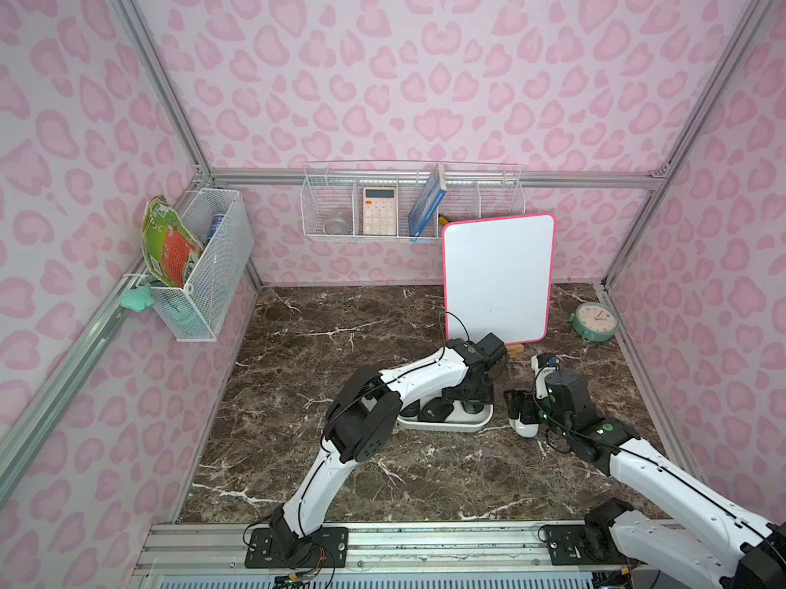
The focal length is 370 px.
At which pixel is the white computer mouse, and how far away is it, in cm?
(526, 430), 89.8 cm
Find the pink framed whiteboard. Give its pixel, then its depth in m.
(498, 277), 0.913 m
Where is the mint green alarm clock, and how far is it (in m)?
(593, 322), 1.090 m
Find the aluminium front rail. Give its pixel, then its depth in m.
(508, 546), 0.763 m
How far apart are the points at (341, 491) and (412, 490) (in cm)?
15.9
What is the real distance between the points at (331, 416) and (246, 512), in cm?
41.3
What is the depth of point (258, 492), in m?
0.825
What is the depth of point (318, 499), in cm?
60.7
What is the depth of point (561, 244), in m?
1.158
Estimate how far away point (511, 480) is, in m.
0.833
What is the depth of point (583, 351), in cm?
105.9
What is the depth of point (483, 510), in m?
0.797
